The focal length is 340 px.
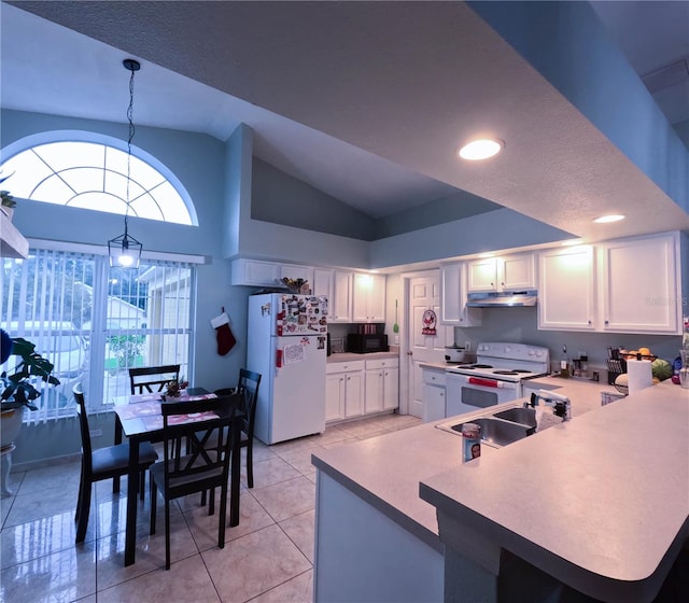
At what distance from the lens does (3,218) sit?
158 cm

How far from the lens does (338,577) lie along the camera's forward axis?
4.34ft

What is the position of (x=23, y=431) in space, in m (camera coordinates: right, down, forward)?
(-2.93, 1.18, 3.11)

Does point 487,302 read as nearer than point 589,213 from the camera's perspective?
No

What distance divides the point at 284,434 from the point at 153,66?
12.1ft

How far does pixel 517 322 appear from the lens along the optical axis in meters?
3.87

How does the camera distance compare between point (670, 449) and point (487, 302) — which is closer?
point (670, 449)

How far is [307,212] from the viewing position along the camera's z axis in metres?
4.95

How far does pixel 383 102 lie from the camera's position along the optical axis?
1.04 m

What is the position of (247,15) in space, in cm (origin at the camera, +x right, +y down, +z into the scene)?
(-21, -61, 73)

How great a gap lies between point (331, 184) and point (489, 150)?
3764 mm

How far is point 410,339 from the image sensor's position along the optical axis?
499 cm

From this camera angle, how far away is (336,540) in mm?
1350

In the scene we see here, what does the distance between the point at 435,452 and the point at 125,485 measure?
113 inches

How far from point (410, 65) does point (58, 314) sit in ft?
12.4

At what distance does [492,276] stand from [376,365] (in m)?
2.00

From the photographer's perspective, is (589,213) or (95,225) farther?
(95,225)

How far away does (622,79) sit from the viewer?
4.40ft

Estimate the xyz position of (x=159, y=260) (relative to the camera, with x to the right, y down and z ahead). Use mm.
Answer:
(-2031, -456, 3760)

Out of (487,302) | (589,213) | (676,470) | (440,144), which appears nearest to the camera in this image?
(676,470)

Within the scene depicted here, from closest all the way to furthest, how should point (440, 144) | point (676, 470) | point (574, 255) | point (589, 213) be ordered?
point (676, 470)
point (440, 144)
point (589, 213)
point (574, 255)

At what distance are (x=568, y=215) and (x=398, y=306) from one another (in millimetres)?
3076

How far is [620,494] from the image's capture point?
2.65 feet
